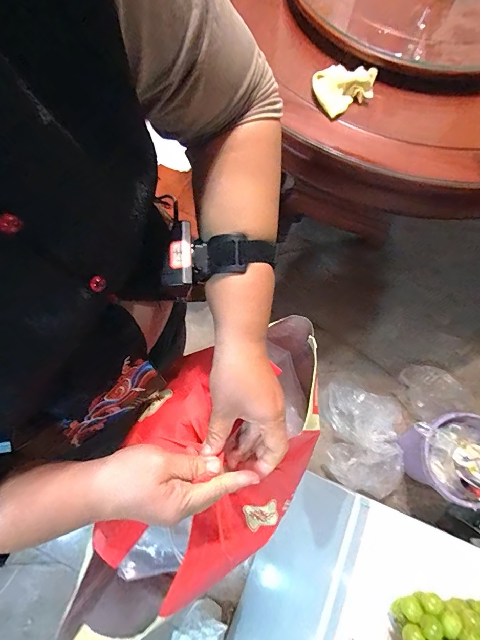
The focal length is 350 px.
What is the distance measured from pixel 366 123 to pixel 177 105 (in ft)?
2.002

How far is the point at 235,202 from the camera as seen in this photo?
12.75 inches

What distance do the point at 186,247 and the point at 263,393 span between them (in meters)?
0.156

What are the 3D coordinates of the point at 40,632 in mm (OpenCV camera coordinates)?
(-641, 1001, 1115)

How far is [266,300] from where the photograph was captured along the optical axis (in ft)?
1.081

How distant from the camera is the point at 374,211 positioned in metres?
1.271

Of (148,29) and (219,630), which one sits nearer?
(148,29)

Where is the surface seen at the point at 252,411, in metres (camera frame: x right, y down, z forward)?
(0.011, 0.085, 0.320)

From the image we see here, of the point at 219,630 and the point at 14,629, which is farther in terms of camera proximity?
the point at 14,629

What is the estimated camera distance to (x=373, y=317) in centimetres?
142.0

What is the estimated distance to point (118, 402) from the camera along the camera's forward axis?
377 mm

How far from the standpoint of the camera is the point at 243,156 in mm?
315

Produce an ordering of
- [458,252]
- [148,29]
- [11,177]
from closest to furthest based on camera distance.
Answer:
1. [148,29]
2. [11,177]
3. [458,252]

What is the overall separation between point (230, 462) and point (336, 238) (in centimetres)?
132.8

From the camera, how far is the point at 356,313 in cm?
142.2

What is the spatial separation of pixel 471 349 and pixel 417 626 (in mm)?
1268

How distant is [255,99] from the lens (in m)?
0.307

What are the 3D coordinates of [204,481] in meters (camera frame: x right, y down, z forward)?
(-0.032, 0.144, 0.310)

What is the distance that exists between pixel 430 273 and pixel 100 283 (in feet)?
5.192

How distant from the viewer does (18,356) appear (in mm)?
284

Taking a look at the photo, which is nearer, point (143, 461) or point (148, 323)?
point (143, 461)

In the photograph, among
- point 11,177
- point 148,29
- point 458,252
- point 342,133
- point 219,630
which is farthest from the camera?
point 458,252

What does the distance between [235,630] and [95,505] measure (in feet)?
3.364
